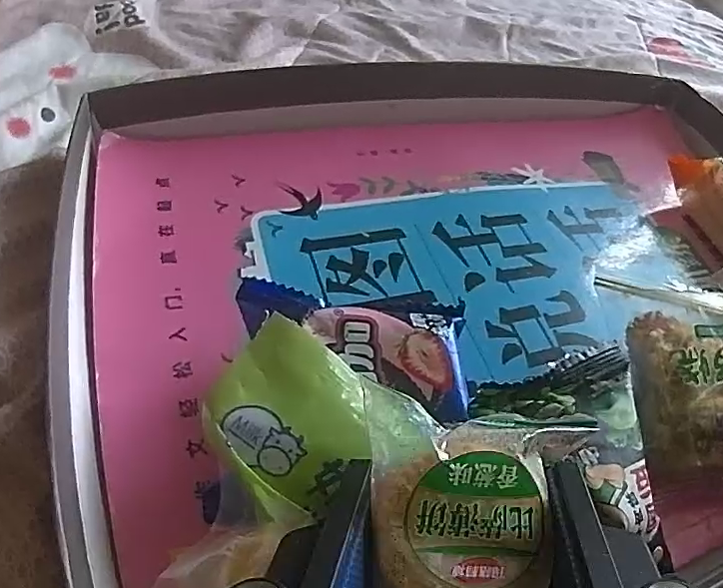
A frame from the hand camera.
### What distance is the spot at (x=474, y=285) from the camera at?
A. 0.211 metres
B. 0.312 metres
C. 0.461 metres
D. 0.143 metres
A.

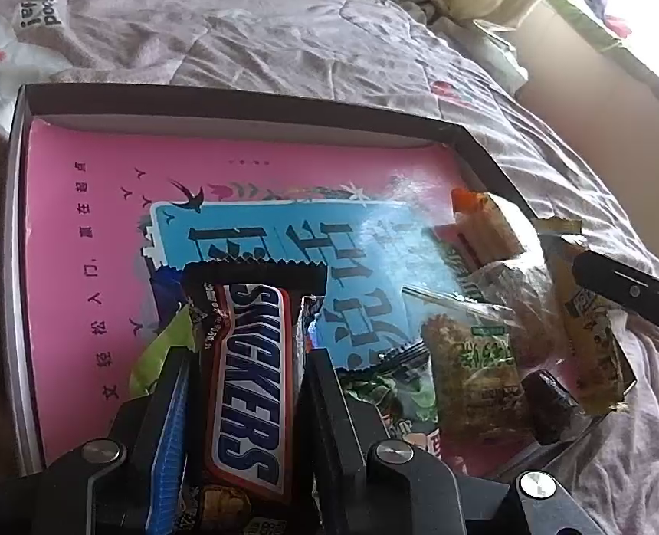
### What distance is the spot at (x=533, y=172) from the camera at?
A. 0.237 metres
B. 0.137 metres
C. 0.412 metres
C.

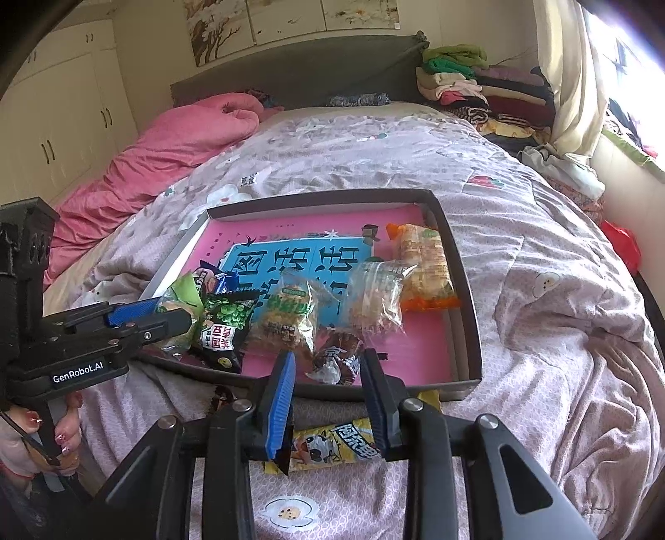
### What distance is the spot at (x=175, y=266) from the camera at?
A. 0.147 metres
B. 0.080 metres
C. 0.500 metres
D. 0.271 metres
D.

